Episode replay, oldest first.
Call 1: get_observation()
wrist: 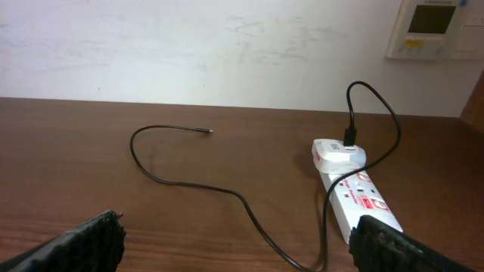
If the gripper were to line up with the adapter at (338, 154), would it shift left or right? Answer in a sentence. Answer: The side of the gripper that the adapter at (338, 154) is on is the right.
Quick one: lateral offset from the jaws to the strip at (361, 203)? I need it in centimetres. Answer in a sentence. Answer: The sideways correction needed to align the end effector with the strip at (361, 203) is 15.4 cm right.
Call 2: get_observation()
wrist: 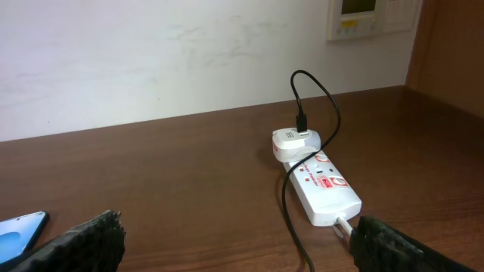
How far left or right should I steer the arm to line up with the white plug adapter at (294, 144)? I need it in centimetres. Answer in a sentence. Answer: The side-to-side move that centers the gripper on the white plug adapter at (294, 144) is 8.0 cm right.
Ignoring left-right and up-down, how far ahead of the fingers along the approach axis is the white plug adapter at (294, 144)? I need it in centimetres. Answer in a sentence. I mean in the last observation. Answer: The fingertips would draw level with the white plug adapter at (294, 144) after a forward move of 25.6 cm.
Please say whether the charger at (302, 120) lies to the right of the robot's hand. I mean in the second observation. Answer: Yes
